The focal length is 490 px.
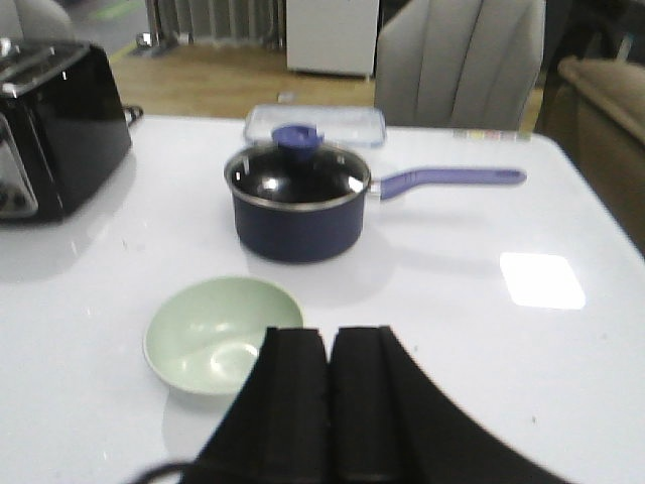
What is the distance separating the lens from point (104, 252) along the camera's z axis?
23.63 inches

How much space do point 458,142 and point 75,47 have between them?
635mm

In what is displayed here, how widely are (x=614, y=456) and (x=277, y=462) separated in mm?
450

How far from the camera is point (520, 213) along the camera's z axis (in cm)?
71.4

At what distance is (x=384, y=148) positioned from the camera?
0.87 metres

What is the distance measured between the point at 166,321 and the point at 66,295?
5.92 inches

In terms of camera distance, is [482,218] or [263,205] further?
[482,218]

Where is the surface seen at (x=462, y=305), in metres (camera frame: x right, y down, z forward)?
(0.159, 0.083, 0.554)

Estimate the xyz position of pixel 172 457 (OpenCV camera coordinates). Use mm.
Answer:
(-116, 180, 398)

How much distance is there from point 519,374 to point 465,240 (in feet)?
0.71

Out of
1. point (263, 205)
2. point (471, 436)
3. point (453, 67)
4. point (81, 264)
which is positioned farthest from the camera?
point (453, 67)

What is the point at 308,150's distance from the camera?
0.57m

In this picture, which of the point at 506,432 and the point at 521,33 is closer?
the point at 506,432

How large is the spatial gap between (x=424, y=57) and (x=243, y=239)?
4.042ft

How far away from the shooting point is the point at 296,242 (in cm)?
57.1

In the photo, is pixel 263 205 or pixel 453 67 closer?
pixel 263 205

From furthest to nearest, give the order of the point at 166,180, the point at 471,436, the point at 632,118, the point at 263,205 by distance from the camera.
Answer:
the point at 632,118, the point at 166,180, the point at 263,205, the point at 471,436

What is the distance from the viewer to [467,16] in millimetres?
1539

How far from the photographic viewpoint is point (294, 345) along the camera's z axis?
0.337 feet

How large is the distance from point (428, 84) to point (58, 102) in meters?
1.29

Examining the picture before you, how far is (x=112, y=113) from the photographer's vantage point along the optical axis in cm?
74.0

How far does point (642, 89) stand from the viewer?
1455 mm

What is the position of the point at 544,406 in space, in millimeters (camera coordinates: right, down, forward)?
(203, 159, 451)
